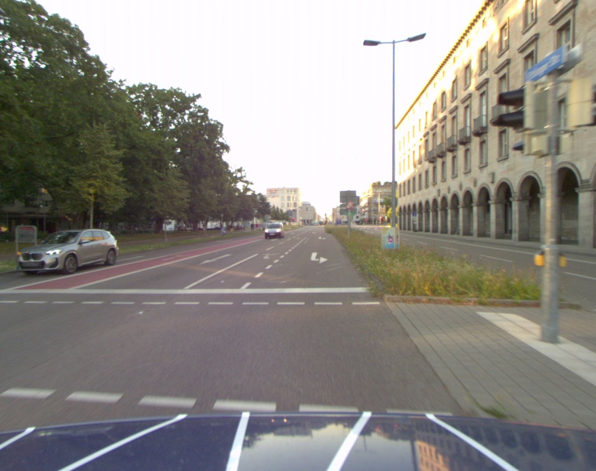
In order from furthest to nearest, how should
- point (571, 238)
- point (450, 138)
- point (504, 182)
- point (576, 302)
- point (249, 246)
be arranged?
1. point (450, 138)
2. point (504, 182)
3. point (571, 238)
4. point (249, 246)
5. point (576, 302)

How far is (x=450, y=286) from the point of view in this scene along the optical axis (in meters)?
7.50

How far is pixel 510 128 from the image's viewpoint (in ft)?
15.4

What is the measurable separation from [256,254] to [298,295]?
36.9ft

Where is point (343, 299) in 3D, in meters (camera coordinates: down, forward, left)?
(1.33, 7.69, -0.86)

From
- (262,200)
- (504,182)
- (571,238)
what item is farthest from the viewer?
(262,200)

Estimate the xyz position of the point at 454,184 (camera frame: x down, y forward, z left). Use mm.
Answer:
(-5569, 42245, -16579)

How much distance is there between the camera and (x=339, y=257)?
16.0 meters

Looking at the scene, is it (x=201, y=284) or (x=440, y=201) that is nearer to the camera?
(x=201, y=284)

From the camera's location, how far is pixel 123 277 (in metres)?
11.4

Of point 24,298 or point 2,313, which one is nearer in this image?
point 2,313

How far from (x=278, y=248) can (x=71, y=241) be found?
1250 centimetres

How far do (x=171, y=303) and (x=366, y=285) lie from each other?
4.61 meters

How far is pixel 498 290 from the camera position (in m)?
7.18

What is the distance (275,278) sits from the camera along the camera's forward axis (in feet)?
34.9

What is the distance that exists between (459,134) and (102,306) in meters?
41.2

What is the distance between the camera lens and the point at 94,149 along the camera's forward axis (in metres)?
18.8

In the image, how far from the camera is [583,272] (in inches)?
506

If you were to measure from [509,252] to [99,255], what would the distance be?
20.2 m

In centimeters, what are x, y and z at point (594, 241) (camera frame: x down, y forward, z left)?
(33, 2151, -1528)

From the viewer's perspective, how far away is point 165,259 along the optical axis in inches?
684

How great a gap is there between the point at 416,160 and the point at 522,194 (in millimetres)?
31395

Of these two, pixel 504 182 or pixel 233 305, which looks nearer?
pixel 233 305
